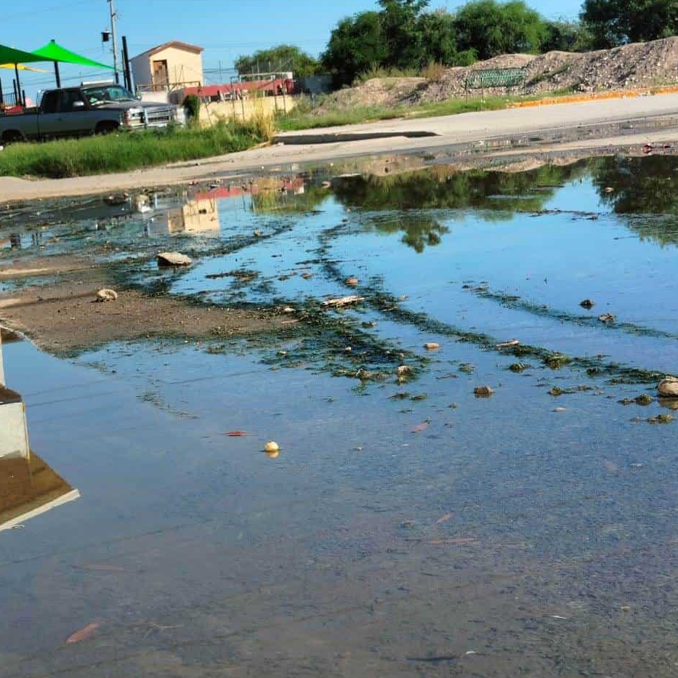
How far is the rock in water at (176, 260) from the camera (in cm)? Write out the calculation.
Endpoints: (156, 258), (192, 260)
True span ≈ 31.7 cm
Apparent span = √((192 - 156)² + (260 - 258)²) = 36 px
Focal length ≈ 1200 px
Depth = focal length · true span / apparent span = 1200 · 31.7 / 36 = 1056.7 cm
